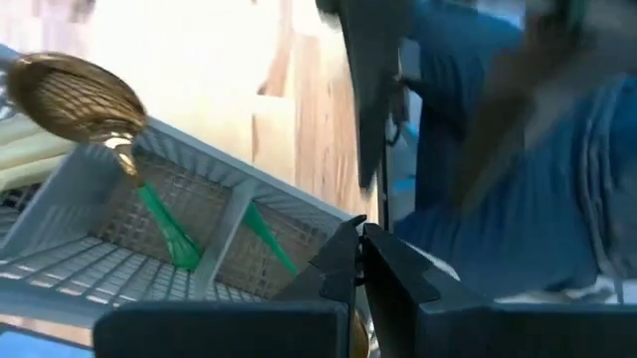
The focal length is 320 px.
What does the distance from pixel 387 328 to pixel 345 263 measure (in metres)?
0.016

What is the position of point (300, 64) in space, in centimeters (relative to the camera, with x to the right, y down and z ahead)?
(-2.4, -13.1, 35.8)

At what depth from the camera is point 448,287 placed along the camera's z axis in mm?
62

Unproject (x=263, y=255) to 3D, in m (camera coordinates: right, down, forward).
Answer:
(-0.059, 0.074, 0.327)

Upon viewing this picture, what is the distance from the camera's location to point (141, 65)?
0.976ft

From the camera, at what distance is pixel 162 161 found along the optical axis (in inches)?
11.73

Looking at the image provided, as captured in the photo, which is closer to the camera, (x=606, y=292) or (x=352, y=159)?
(x=352, y=159)

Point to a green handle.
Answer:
(171, 230)

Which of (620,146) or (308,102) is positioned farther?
(620,146)

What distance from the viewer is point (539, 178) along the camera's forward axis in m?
0.598

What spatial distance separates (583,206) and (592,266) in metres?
0.120

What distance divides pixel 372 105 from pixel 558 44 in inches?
2.77

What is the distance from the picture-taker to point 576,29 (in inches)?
4.70

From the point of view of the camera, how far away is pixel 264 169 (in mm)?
334

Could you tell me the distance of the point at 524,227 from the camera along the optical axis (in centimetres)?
59.2

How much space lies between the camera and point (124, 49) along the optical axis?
293mm

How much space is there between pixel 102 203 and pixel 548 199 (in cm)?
68.1

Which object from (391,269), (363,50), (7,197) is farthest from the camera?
(7,197)
